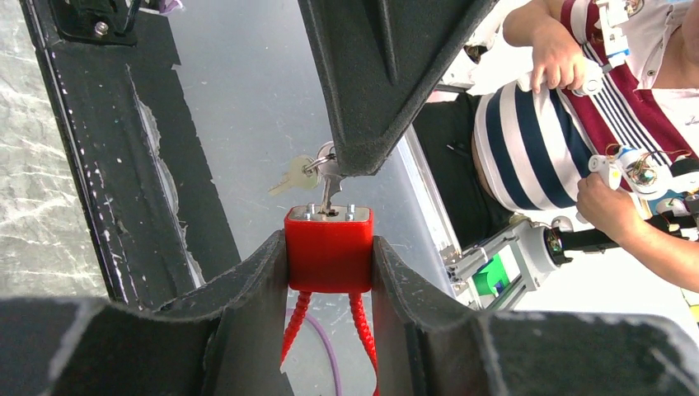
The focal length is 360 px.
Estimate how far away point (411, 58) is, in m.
0.110
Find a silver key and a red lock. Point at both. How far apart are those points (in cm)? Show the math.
Silver key: pixel (328, 168), depth ≈ 13.1 cm
Red lock: pixel (328, 238), depth ≈ 13.0 cm
Gap across the image ≈ 2.6 cm
Depth gap = 13.1 - 13.0 = 0.1 cm
Total distance = √(gap across the image² + depth gap²) = √(2.6² + 0.1²) = 2.6 cm
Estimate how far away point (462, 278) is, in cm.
66.1
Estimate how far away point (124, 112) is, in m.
0.363
